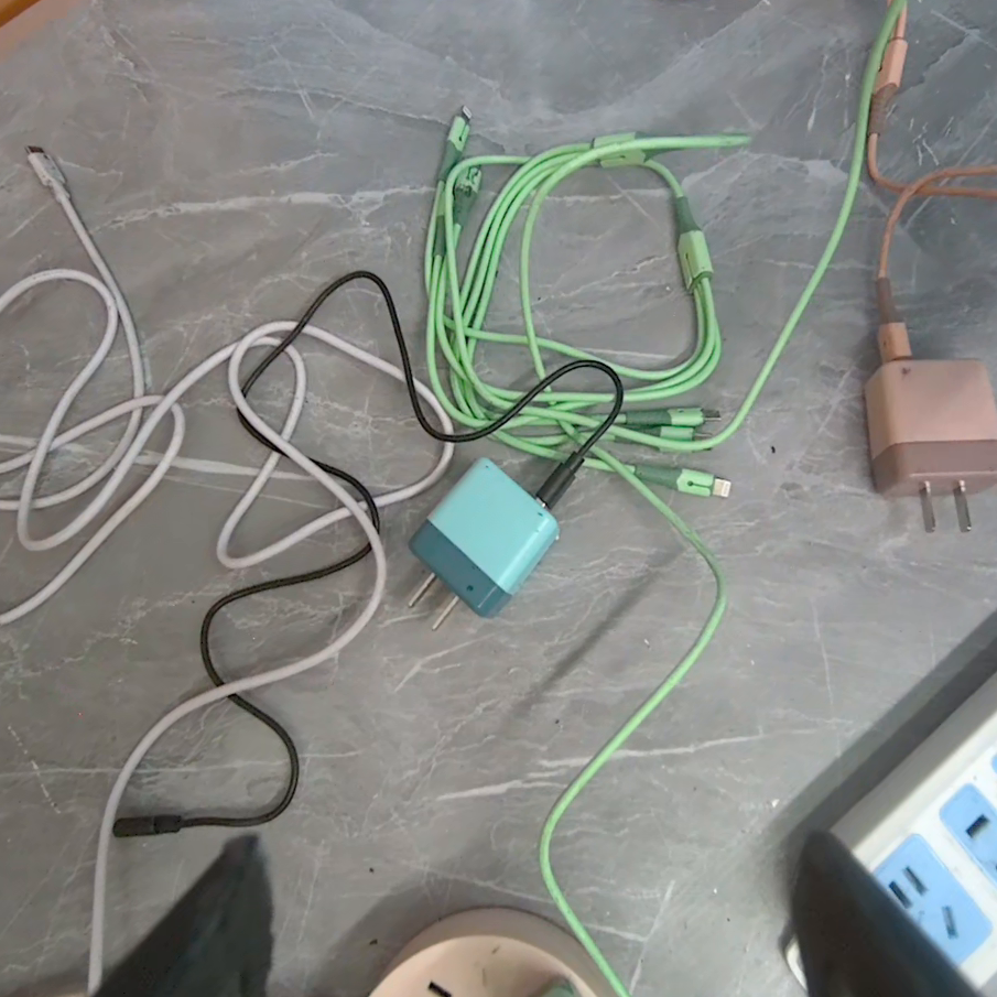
Which word wrongly describes where the teal cube charger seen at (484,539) is relative to the white power strip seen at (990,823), left or right?
Right.
For someone opposite the camera, to bring the white power strip closer to the teal cube charger, should I say move it to your right or left?
Right.
